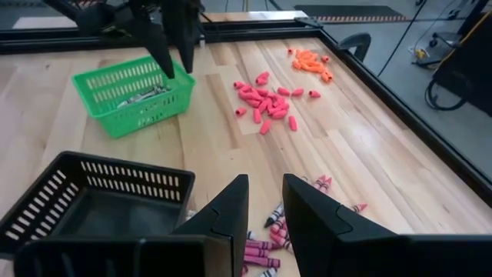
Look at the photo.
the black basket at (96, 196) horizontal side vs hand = left
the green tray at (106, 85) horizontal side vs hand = left
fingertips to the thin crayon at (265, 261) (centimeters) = 19
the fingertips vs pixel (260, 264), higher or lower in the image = higher
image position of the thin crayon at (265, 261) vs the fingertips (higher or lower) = lower
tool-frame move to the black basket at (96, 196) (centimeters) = left by 19 / down by 11 / forward by 16
